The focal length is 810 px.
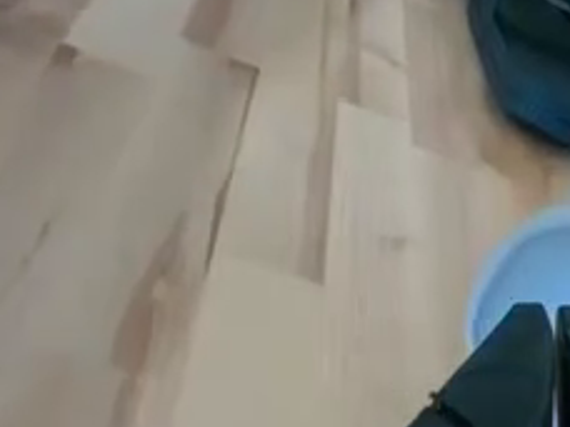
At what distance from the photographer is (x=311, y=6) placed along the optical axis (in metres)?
0.55

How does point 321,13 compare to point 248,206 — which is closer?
point 248,206

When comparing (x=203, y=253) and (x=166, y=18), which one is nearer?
(x=203, y=253)

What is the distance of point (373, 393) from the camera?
281 mm

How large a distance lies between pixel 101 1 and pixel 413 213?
0.656 ft

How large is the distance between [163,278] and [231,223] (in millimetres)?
46

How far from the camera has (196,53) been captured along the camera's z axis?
1.446 feet

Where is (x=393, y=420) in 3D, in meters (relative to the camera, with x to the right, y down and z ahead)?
(0.037, 0.070, 0.273)

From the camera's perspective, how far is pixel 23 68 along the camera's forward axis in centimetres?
37.5

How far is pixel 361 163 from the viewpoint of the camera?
406 millimetres

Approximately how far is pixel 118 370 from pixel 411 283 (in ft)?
0.43

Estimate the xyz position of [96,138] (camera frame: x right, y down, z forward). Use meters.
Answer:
(-0.073, -0.030, 0.351)

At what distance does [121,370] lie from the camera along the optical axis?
259 mm

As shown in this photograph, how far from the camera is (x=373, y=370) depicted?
29.0cm

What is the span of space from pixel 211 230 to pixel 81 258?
2.05 inches

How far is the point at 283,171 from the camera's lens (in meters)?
0.38

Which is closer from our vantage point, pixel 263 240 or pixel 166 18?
pixel 263 240

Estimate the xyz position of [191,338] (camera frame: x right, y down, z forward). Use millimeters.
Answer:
(-28, 40, 278)

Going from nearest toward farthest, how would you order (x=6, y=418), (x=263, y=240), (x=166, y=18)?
(x=6, y=418) → (x=263, y=240) → (x=166, y=18)

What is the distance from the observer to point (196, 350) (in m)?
0.27

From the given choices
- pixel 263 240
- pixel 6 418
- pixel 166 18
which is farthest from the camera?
pixel 166 18

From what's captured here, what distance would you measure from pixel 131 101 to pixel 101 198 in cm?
7.6

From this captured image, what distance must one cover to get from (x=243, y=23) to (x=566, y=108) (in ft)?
0.71
